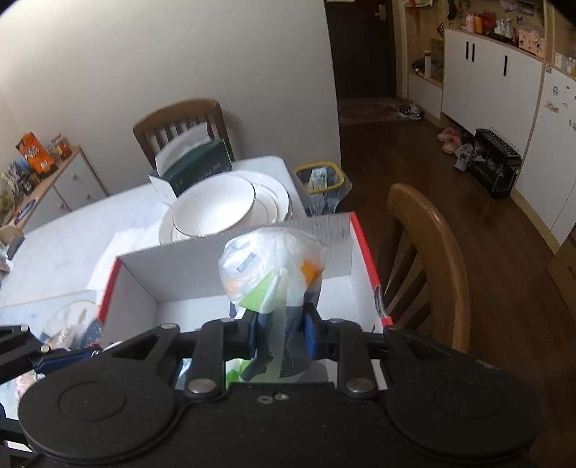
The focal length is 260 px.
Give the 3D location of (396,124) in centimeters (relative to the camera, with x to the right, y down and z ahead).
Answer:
(103.7, -111.0, 210.8)

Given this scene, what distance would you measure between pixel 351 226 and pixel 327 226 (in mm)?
25

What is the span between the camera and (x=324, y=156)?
130.0cm

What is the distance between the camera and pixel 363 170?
1.701 meters

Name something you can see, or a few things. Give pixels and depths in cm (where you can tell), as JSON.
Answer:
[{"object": "clear plastic packet", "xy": [270, 266]}, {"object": "wooden chair", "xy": [428, 259], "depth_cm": 34.5}, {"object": "lined bin", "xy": [320, 179], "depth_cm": 126.9}, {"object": "box", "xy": [179, 266], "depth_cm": 29.7}]

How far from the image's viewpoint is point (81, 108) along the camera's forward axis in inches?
34.57

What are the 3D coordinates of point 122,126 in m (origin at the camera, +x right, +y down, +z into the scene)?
(-0.755, -0.564, 1.008)

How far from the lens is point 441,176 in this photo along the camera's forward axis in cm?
155.5

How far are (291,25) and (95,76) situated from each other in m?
0.871

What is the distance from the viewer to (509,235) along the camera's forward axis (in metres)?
1.145

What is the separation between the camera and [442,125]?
193.2 centimetres

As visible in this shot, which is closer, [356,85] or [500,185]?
[500,185]

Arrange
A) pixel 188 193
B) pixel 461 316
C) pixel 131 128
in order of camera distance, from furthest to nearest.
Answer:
pixel 131 128, pixel 188 193, pixel 461 316

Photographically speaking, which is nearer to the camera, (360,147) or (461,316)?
(461,316)

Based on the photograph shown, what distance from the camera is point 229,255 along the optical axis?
148 mm

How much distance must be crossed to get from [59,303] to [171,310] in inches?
11.66

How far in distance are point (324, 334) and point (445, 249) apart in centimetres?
27.9

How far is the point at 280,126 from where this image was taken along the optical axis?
115.7 cm
